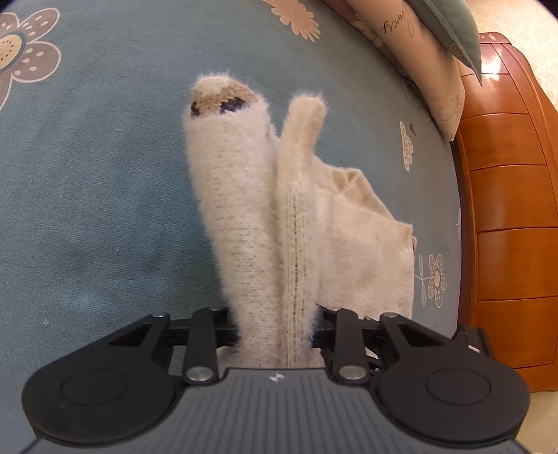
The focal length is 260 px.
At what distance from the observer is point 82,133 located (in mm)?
161

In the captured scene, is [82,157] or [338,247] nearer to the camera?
[82,157]

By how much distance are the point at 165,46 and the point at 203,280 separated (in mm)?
250

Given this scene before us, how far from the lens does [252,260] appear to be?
0.307 feet

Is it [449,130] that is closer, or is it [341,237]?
[341,237]

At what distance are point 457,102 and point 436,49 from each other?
253 millimetres

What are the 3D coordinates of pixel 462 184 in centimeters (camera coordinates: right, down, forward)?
(74.9, -20.2, 83.1)

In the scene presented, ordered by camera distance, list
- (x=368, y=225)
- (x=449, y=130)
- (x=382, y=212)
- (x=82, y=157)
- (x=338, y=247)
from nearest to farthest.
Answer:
(x=82, y=157), (x=338, y=247), (x=368, y=225), (x=382, y=212), (x=449, y=130)

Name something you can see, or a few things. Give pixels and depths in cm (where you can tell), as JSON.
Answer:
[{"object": "fluffy cream knitted sweater", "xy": [241, 216], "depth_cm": 9.2}, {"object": "wooden cabinet", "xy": [506, 209]}, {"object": "sheet", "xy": [87, 175], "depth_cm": 16.5}]

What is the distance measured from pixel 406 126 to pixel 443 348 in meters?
0.656

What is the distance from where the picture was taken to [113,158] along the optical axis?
0.589ft

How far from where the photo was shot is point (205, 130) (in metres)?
0.092

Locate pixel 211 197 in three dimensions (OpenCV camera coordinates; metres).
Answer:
(-0.024, -0.014, 0.092)

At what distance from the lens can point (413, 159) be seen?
1.824 feet

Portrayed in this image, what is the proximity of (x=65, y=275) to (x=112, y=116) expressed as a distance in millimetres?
139

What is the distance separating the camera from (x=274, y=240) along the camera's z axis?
95 mm

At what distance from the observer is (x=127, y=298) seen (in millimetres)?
181

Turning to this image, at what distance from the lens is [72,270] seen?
0.153m
